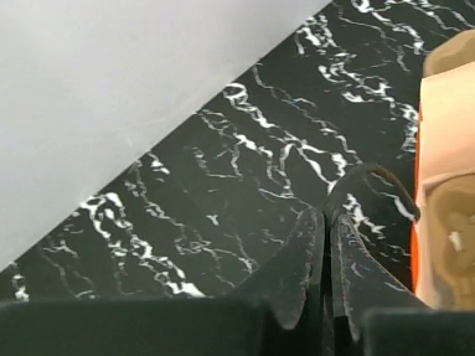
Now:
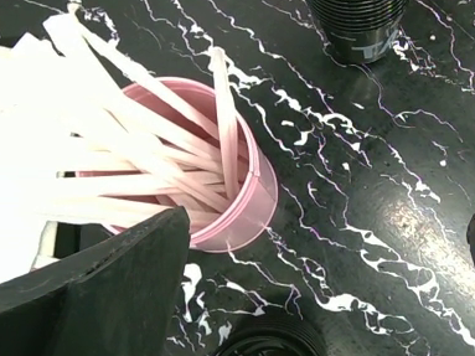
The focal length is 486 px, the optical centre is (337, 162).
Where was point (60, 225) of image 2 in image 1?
out of view
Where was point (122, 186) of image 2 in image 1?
out of view
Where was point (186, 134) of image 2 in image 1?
out of view
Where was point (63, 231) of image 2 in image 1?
out of view
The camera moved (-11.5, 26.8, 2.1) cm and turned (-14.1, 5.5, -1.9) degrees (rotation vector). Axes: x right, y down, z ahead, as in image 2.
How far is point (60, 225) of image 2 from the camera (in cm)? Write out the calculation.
Match in image 1: out of view, so can't triangulate
Depth: about 42.5 cm
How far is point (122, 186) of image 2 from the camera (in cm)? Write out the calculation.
Match in image 1: out of view, so can't triangulate
Depth: about 29.4 cm
